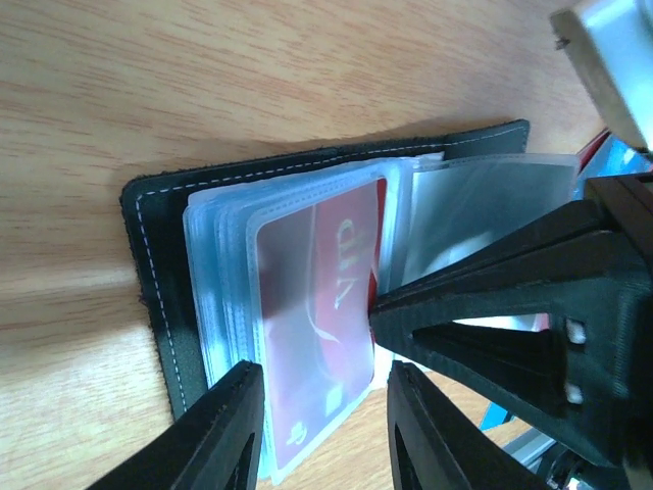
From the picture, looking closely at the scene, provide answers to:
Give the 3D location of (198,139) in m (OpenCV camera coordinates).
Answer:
(-0.030, -0.024, 0.095)

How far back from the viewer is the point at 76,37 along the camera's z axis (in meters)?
0.075

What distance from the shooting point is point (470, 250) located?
0.505ft

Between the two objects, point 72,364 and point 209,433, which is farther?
point 72,364

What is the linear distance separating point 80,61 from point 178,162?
27 mm

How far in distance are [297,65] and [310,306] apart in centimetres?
6.5

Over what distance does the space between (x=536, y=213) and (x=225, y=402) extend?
13.5 cm

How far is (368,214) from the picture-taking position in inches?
4.78

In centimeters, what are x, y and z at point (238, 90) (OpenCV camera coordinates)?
(-2.1, -3.7, 9.6)

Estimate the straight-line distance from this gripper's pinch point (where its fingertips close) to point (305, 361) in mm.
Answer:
27

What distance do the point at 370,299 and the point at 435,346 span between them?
27 mm

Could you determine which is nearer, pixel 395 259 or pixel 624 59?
pixel 624 59

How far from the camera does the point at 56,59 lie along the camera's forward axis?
0.246 ft

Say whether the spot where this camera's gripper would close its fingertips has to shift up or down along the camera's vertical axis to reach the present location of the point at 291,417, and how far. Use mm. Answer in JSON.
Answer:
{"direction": "down", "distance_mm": 20}

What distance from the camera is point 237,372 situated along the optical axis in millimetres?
85

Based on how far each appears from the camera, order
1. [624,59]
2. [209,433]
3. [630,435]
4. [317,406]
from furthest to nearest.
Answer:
[317,406]
[630,435]
[624,59]
[209,433]

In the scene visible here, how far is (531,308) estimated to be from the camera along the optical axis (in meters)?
0.106

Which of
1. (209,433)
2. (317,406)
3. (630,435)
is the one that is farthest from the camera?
(317,406)

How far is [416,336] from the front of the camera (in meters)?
0.138

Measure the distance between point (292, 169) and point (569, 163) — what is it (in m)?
0.105

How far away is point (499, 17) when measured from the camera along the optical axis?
13.9 centimetres

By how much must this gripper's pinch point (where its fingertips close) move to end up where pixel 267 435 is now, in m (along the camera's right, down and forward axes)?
(-0.017, 0.023, 0.022)

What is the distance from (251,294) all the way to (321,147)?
4.7cm

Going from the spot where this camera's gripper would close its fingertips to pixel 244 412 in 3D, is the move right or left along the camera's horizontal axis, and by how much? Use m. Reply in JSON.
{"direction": "left", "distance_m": 0.017}

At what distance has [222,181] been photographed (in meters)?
0.098

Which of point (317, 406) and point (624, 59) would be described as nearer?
point (624, 59)

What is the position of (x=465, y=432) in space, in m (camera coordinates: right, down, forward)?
(0.022, 0.030, 0.062)
